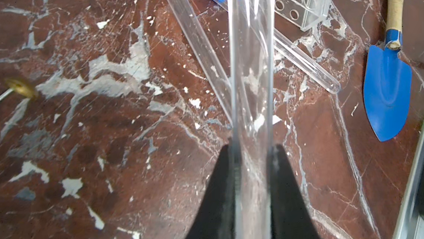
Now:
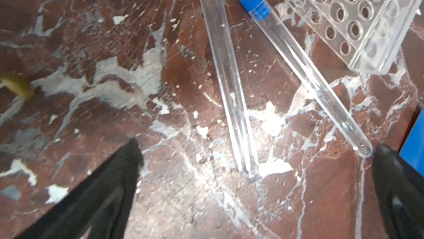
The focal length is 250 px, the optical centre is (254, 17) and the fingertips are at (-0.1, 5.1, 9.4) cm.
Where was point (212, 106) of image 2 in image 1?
[199, 80]
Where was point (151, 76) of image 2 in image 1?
[140, 65]
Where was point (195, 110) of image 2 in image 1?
[185, 86]
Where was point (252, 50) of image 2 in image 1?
[221, 30]
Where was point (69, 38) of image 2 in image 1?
[60, 46]
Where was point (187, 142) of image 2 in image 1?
[183, 115]
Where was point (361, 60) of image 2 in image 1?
[308, 16]
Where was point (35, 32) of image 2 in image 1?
[28, 46]
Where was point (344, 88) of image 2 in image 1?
[303, 46]
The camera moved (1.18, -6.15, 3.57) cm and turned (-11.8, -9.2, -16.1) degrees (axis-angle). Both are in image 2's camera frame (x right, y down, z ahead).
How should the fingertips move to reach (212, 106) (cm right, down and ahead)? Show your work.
In image 1: (199, 80)
Lens distortion: small
Without the rotation = (199, 80) rotated by (11.8, 9.2, 16.1) degrees = (233, 16)
Shift in y = 16 - 106 = -90 px
Pixels from centre = 16 - 17 = -1 px
Depth = (focal length * move down - pixels from centre * move ahead) / shift = (250 * (-6.15) - (-1) * 3.57) / (-90) = (-1537.5 - (-3.57)) / (-90) = -1533.93 / (-90) = 17.0 cm
Right of the camera: about -2.8 cm
Down from the camera: about 5.7 cm
Offset = (right, down, depth) - fingertips = (-2.8, 5.7, 17.0) - (-0.1, 5.1, 9.4) = (-2.7, 0.6, 7.6) cm
Between the fingers? no
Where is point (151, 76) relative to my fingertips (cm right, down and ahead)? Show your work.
In image 1: (140, 65)
Lens distortion: small
Without the rotation = (140, 65) rotated by (11.8, 9.2, 16.1) degrees = (185, -14)
Shift in y = -14 - 76 = -90 px
Pixels from centre = -14 - 17 = -31 px
Depth = (focal length * move down - pixels from centre * move ahead) / shift = (250 * (-6.15) - (-31) * 3.57) / (-90) = (-1537.5 - (-110.67)) / (-90) = -1426.83 / (-90) = 15.9 cm
Right of the camera: about -6.6 cm
Down from the camera: about 3.6 cm
Offset = (right, down, depth) - fingertips = (-6.6, 3.6, 15.9) - (-0.1, 5.1, 9.4) = (-6.5, -1.5, 6.5) cm
Between the fingers? no
